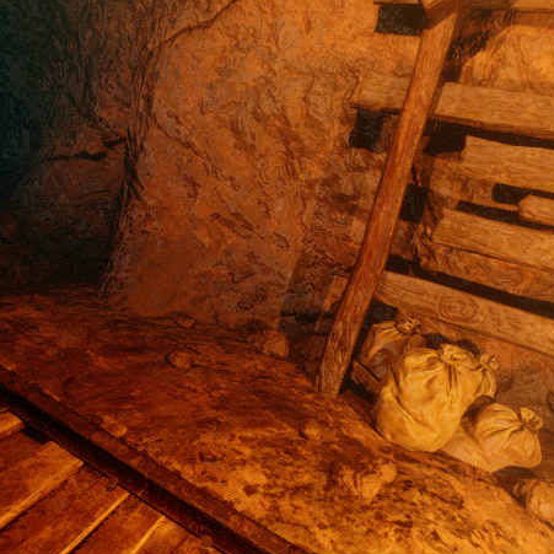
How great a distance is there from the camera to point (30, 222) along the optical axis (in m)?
4.08

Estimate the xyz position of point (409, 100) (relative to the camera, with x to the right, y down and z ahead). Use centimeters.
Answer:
(86, -117, 260)

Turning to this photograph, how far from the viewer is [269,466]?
2.05 m

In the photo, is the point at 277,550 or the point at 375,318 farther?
the point at 375,318

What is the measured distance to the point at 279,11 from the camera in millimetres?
3209

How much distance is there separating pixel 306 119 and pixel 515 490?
120 inches

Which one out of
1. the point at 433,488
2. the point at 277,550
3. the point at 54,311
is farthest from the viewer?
the point at 54,311

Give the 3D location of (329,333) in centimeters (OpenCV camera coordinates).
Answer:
(39, 43, 304)

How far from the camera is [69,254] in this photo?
14.2ft

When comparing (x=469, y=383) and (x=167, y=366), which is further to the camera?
(x=167, y=366)

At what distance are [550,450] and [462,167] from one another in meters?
2.28

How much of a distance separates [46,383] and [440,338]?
3.03 m

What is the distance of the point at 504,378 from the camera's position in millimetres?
3471

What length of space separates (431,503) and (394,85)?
2611mm

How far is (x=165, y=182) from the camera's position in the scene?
12.1 feet

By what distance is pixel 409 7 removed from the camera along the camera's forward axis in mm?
2953

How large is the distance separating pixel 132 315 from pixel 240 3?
2859 millimetres

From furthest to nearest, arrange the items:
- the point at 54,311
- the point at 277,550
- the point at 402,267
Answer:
1. the point at 402,267
2. the point at 54,311
3. the point at 277,550

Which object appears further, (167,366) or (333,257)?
(333,257)

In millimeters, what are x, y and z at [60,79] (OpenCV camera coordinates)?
(-2575, -2352, 4449)

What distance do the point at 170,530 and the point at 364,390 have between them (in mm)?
2071

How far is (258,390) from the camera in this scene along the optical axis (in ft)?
9.41

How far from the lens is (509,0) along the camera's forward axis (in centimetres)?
247
